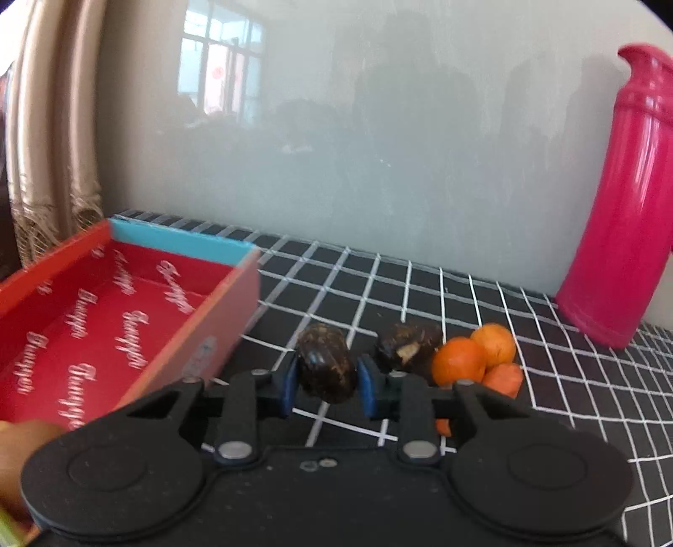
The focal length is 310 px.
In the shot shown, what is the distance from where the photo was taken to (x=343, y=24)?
0.949ft

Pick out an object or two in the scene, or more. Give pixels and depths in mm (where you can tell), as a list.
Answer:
- red open box [84, 312]: 212 mm
- dark brown wrinkled fruit [326, 364]
- brown kiwi [25, 438]
- tall pink thermos [623, 202]

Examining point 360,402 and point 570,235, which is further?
point 570,235

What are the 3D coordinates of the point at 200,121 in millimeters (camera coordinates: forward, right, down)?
(389, -189, -243)

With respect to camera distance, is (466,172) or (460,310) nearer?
(460,310)

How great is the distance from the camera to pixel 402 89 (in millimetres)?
317

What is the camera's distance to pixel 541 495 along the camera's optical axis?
0.036 meters

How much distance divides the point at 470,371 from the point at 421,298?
0.131 m

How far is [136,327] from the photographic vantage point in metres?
0.212

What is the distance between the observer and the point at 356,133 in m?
0.356

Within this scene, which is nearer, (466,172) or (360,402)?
(360,402)

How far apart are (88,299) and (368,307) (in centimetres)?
26.3

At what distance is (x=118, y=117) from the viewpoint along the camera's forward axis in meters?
0.408

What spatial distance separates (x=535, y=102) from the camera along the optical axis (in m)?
0.275

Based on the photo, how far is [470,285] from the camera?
13.64 inches

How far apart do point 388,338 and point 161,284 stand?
20.7 cm

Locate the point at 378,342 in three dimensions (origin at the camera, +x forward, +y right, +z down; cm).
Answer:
(22.4, 3.6, 4.1)

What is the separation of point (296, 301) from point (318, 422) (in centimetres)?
12.7
